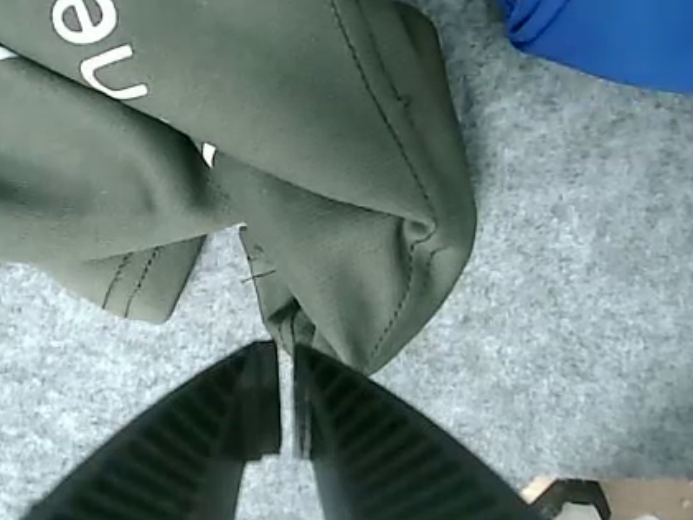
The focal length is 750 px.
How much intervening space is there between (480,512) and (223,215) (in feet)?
0.334

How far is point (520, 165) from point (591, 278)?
36mm

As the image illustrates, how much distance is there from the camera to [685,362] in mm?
206

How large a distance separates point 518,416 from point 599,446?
0.025 metres

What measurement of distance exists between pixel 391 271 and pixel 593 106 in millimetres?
61

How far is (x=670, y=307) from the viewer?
7.88 inches

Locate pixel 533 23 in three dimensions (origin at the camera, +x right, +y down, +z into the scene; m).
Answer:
(0.042, -0.053, 0.170)

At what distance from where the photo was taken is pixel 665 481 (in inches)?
8.88

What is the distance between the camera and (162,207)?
6.58 inches

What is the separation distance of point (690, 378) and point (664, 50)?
0.292ft

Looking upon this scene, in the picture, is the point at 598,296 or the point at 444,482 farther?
the point at 598,296

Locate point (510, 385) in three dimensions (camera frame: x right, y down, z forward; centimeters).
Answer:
(4.5, 3.4, 21.2)

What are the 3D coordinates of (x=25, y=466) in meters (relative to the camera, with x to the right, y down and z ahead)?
(-0.088, 0.056, 0.205)

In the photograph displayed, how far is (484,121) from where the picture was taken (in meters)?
0.182

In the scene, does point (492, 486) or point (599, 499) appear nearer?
point (492, 486)

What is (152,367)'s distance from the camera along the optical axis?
0.201m

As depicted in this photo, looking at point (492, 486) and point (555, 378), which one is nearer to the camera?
point (492, 486)

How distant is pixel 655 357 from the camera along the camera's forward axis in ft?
0.675

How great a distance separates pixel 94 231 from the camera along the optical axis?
168mm

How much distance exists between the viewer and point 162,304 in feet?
0.623
